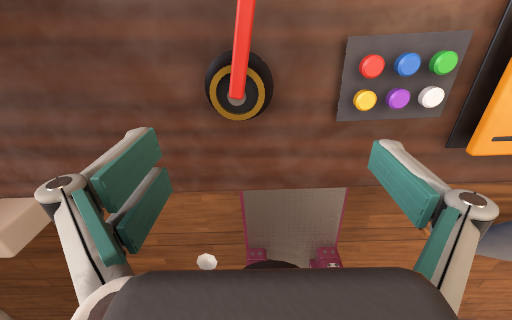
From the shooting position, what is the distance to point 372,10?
277mm

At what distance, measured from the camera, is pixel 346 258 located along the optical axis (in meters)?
1.746

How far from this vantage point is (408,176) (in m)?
0.097

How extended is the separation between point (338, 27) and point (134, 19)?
25.9 cm

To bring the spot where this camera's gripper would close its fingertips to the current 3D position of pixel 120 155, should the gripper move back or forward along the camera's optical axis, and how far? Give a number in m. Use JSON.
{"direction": "back", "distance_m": 0.035}

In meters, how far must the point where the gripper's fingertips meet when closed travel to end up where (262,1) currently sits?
0.237

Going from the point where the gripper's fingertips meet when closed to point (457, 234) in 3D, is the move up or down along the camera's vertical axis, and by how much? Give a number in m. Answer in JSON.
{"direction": "down", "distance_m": 0.024}

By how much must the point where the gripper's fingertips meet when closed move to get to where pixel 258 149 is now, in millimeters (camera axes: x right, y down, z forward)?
(-1, -16, 249)

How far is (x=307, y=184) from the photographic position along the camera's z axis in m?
0.419

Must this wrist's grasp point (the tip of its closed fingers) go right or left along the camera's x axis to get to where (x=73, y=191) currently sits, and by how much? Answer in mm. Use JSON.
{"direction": "left", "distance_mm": 68}

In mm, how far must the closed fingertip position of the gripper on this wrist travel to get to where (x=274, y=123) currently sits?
232

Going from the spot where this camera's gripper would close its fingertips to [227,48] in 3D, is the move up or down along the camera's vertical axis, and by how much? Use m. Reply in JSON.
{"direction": "up", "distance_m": 0.147}

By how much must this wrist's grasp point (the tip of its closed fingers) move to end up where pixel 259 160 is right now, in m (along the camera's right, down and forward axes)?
(0.001, 0.002, 0.260)

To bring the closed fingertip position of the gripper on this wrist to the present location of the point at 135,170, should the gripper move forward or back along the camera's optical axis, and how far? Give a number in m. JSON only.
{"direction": "back", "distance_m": 0.028}

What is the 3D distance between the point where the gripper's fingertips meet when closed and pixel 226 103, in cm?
19.4

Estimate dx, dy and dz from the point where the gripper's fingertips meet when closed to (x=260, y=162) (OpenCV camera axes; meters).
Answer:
(0.002, 0.006, 0.263)

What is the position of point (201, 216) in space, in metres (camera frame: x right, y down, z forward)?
(-0.369, 0.383, 1.528)

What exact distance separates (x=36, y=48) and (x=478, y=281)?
2.915m

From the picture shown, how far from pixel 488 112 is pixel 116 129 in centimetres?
54.7

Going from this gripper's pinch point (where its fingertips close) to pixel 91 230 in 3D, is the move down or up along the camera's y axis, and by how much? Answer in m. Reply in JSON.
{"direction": "down", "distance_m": 0.021}
